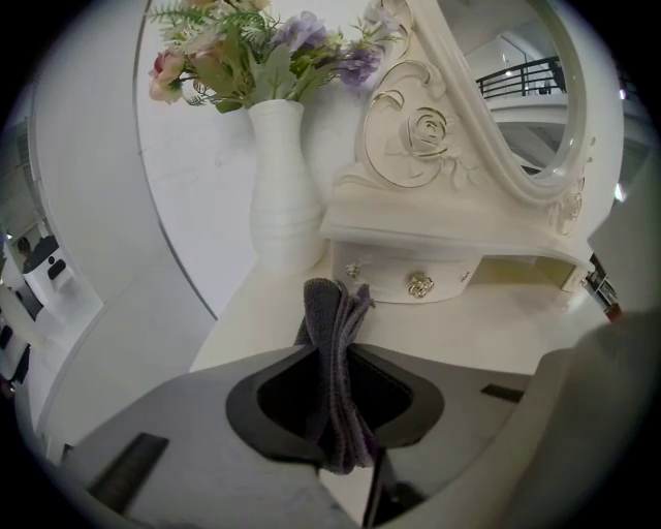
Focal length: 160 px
> From where the camera is, is the point at (426, 289) the more distant one compared to the folded dark grey cloth at pixel (334, 346)? Answer yes or no.
yes
> how far away is the point at (431, 146) from the camera in this shot
I need it in cm.
It's 15.2cm away.
> From the camera, how far is the point at (362, 231)? I need it in cm.
About 12.2cm from the camera.
> Find which of the point at (447, 359) and the point at (235, 215) lies farther from the camera.
The point at (235, 215) sits farther back.
> Give me the range from the camera to the point at (222, 232). I need it in cm.
The depth is 31.4cm.
> Estimate the camera's range to the point at (278, 299). I need it in cm.
Its depth is about 18.1cm.
> Calculate the distance from the point at (426, 289) to the folded dark grey cloth at pixel (334, 346). I need it in cm.
10.2cm
